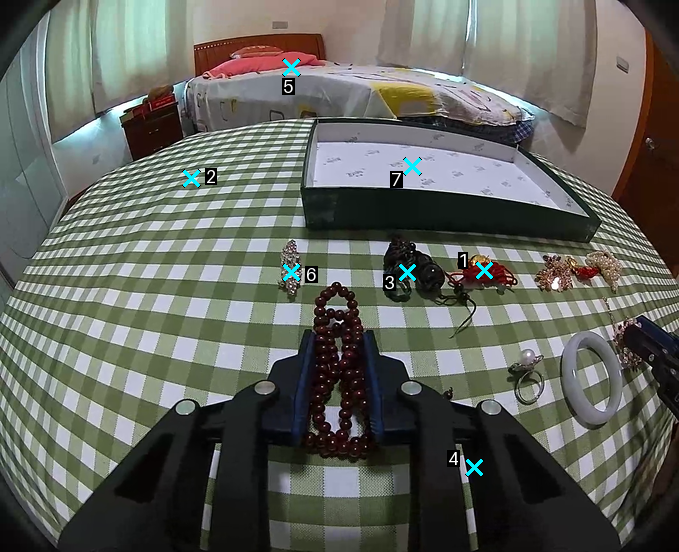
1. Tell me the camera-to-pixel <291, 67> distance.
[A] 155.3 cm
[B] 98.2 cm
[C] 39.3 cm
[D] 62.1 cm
[A] 155.3 cm
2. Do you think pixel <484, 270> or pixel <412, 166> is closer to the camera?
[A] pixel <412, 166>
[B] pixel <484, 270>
[B] pixel <484, 270>
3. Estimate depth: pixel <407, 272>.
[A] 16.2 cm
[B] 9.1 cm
[A] 16.2 cm
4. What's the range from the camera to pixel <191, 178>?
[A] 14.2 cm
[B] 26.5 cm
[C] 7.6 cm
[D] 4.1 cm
[B] 26.5 cm
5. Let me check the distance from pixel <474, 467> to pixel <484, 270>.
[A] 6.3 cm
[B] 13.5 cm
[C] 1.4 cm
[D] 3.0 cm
[B] 13.5 cm
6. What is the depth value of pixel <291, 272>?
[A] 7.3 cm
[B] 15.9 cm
[B] 15.9 cm
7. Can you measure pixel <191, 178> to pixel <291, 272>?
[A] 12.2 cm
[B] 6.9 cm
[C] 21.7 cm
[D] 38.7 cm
[C] 21.7 cm
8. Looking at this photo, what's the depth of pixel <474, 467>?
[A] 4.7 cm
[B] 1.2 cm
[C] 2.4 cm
[A] 4.7 cm
